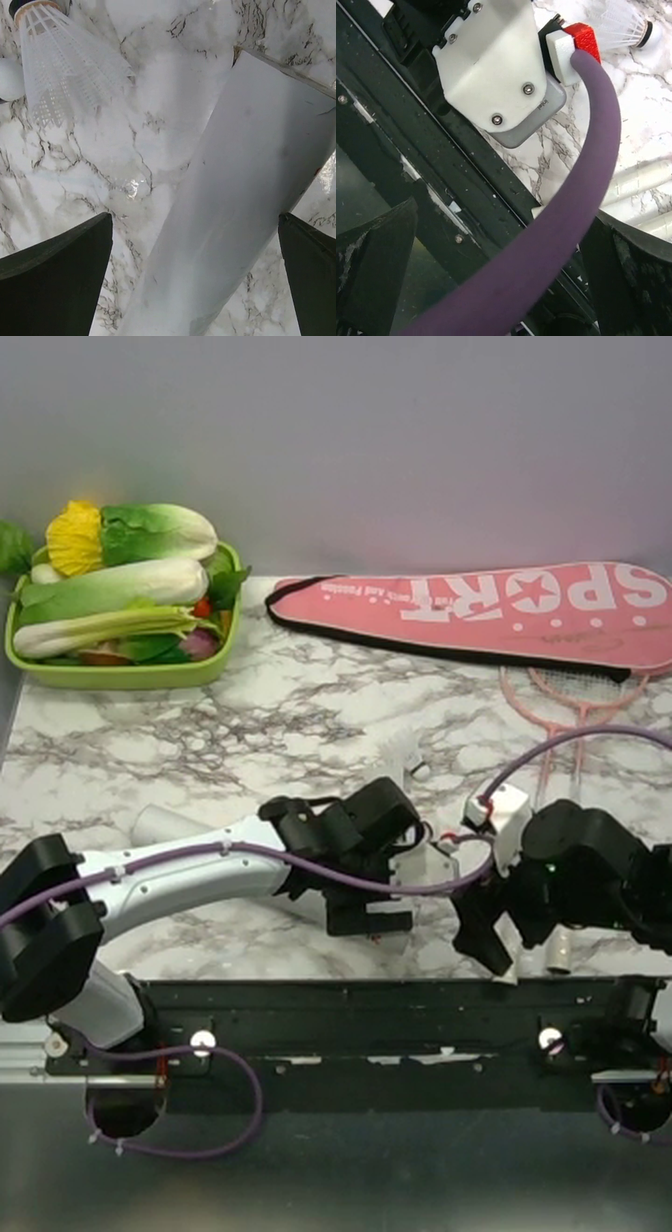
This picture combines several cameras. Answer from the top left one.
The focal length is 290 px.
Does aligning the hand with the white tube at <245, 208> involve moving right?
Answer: Yes.
